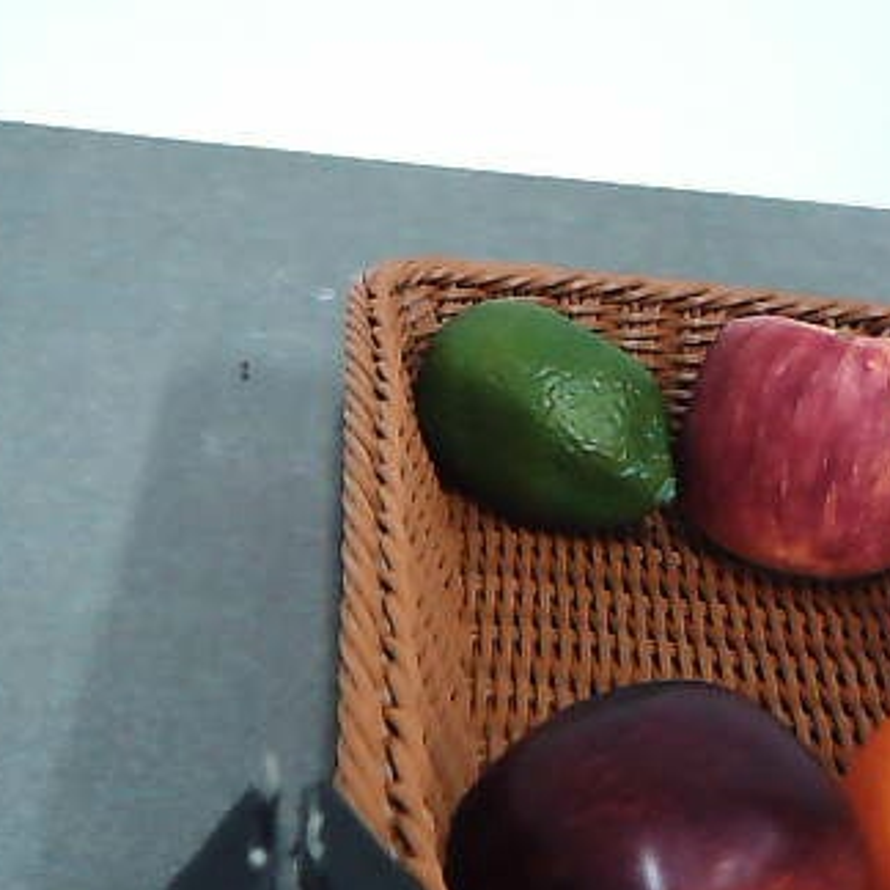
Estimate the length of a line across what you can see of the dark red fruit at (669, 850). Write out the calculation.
Real span ≈ 6.7 cm
Edges: (455, 820), (866, 878)
Apparent span = √((866 - 455)² + (878 - 820)²) = 415 px
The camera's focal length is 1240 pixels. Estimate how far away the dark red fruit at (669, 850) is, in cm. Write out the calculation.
Depth = focal length × real span / apparent span = 1240 × 6.7 / 415 = 20.0 cm
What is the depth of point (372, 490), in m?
0.280
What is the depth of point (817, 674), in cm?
32.8
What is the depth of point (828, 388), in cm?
32.4
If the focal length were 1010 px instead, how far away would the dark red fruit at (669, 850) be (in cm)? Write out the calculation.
Depth = focal length × real span / apparent span = 1010 × 6.7 / 415 = 16.3 cm
